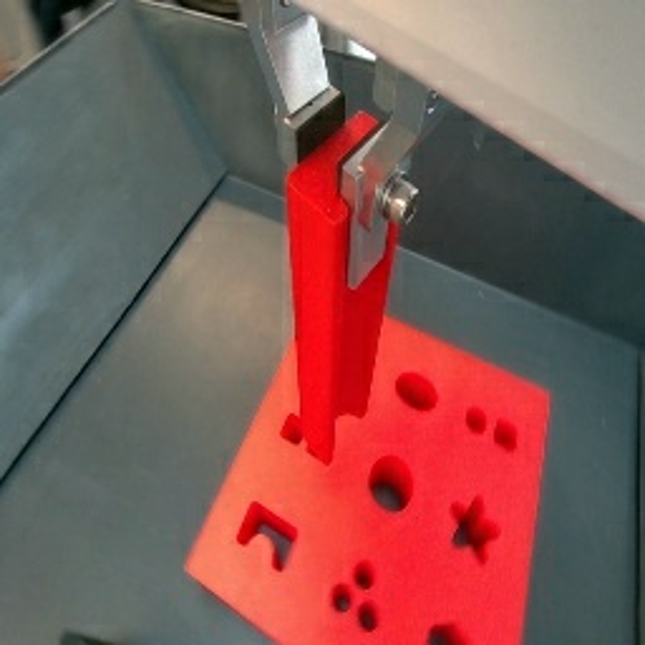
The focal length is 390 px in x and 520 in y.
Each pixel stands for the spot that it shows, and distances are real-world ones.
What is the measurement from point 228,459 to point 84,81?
1.228 ft

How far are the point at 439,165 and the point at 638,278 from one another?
0.701 feet

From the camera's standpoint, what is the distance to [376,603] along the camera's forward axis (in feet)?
0.91

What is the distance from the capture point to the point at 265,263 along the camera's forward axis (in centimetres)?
48.9

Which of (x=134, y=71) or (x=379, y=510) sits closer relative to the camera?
(x=379, y=510)

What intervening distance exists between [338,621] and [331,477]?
77 millimetres

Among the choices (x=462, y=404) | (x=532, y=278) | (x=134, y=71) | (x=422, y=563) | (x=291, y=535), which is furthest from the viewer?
(x=134, y=71)

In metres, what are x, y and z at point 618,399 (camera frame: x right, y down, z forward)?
(0.306, 0.058, 0.393)

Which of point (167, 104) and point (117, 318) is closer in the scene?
point (117, 318)

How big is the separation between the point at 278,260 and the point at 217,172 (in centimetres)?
15.2

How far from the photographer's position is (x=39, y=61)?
0.43 meters

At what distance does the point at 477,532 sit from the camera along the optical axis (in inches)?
12.23

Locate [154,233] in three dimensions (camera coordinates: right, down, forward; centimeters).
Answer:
(-20.0, -8.4, 48.9)

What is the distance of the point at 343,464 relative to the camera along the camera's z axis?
32.2 centimetres

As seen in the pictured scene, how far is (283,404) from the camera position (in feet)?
1.15

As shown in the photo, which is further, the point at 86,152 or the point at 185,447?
the point at 86,152

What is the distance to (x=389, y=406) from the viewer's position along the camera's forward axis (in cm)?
34.4

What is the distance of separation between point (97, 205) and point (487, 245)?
450mm

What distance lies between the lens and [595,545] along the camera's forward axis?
0.33 metres

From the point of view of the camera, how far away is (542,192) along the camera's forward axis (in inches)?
15.55

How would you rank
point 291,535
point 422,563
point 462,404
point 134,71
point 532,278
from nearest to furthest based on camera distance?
1. point 422,563
2. point 291,535
3. point 462,404
4. point 532,278
5. point 134,71

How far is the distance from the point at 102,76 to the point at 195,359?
28.8cm

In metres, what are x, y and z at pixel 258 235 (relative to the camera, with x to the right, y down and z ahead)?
(-0.074, -0.084, 0.510)
